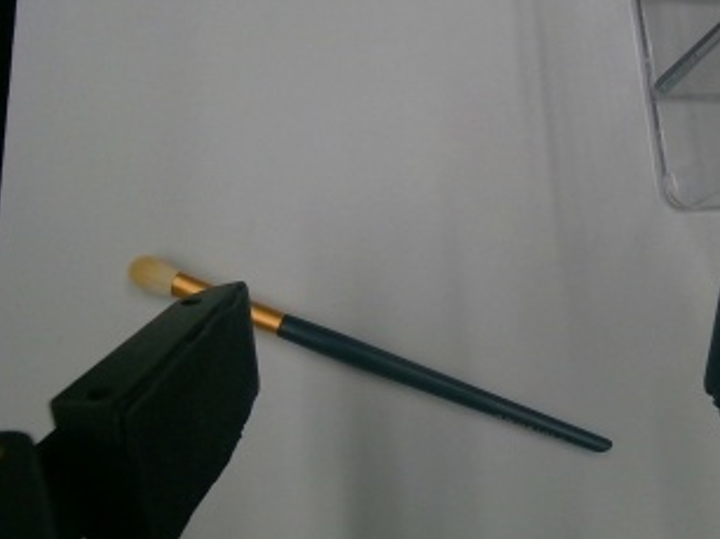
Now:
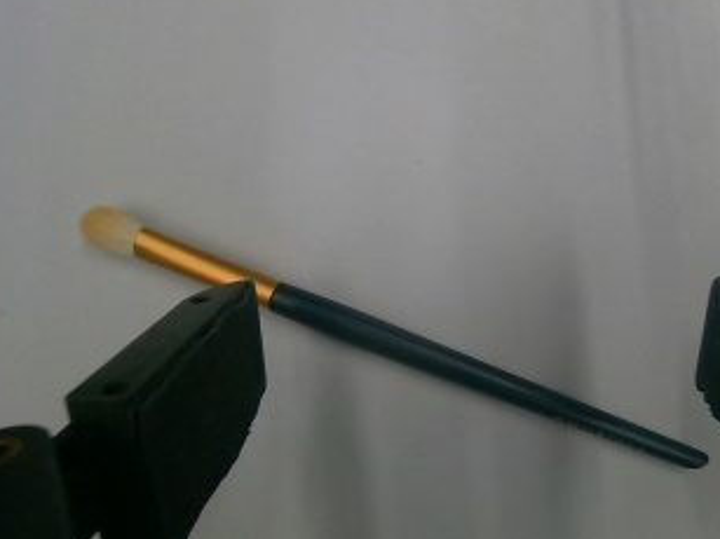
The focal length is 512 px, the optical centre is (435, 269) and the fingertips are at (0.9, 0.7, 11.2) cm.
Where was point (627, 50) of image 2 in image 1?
[549, 135]
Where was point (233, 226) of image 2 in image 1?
[250, 270]
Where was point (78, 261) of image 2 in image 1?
[125, 300]
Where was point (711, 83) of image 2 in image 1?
[612, 160]
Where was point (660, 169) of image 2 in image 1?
[576, 225]
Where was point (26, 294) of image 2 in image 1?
[83, 326]
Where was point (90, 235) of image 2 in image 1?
[136, 279]
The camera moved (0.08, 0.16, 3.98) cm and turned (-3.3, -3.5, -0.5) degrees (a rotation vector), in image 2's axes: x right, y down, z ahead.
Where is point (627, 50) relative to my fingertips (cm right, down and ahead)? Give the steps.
Same point in image 1: (549, 135)
Lens distortion: small
With the camera's turn undone = (549, 135) rotated by (3.3, 3.5, 0.5) degrees = (586, 102)
Parallax in y = 102 - 50 = 52 px
Pixels from centre = 102 - 269 = -167 px
Depth = (focal length * move down - pixels from centre * move ahead) / parallax = (512 * 0.16 - (-167) * 3.98) / 52 = (81.92 - (-664.66)) / 52 = 746.58 / 52 = 14.4 cm
Right of the camera = (x - centre x) * depth / focal length = (627 - 435) * 14.4 / 512 = 5.4 cm
Down from the camera = (y - centre y) * depth / focal length = (50 - 269) * 14.4 / 512 = -6.2 cm
Offset = (right, down, depth) - fingertips = (5.4, -6.2, 14.4) - (0.9, 0.7, 11.2) = (4.5, -6.9, 3.2) cm
Would the fingertips close on that exact spot? no
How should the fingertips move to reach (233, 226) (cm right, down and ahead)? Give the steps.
Same point in image 1: (250, 270)
Lens distortion: small
With the camera's turn undone = (250, 270) rotated by (3.3, 3.5, 0.5) degrees = (285, 239)
Parallax in x = 285 - 233 = 52 px
Pixels from centre = 285 - 435 = -150 px
Depth = (focal length * move right - pixels from centre * move ahead) / parallax = (512 * 0.08 - (-150) * 3.98) / 52 = (40.96 - (-597)) / 52 = 637.96 / 52 = 12.3 cm
Right of the camera = (x - centre x) * depth / focal length = (233 - 435) * 12.3 / 512 = -4.9 cm
Down from the camera = (y - centre y) * depth / focal length = (226 - 269) * 12.3 / 512 = -1.0 cm
Offset = (right, down, depth) - fingertips = (-4.9, -1.0, 12.3) - (0.9, 0.7, 11.2) = (-5.8, -1.7, 1.1) cm
Would the fingertips close on that exact spot? no
